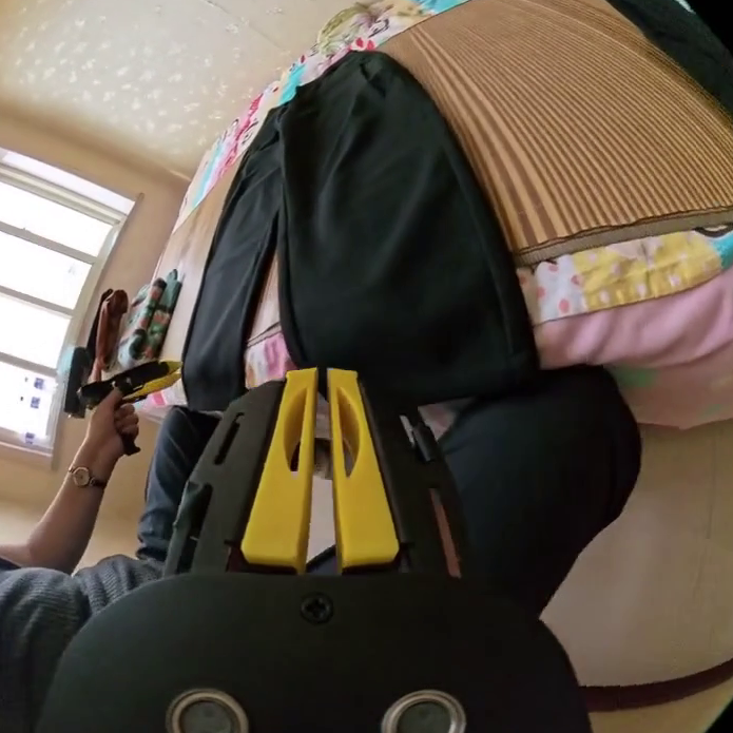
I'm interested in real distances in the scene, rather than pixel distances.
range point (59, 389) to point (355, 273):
191 cm
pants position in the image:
(391, 222)
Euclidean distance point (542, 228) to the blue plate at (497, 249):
No blue plate visible
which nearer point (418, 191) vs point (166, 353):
Point (418, 191)
